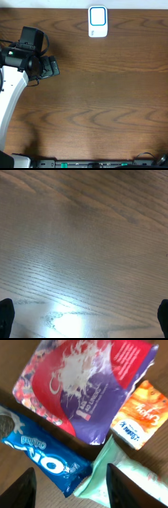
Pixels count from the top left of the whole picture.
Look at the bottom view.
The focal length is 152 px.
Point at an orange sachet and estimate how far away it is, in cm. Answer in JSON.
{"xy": [143, 414], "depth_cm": 18.6}
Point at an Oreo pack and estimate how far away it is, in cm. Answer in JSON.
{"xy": [26, 445], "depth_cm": 18.6}
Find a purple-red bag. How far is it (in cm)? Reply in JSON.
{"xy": [82, 386], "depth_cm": 16.6}
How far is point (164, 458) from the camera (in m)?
0.210
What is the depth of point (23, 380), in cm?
17.6
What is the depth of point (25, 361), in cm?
23.0
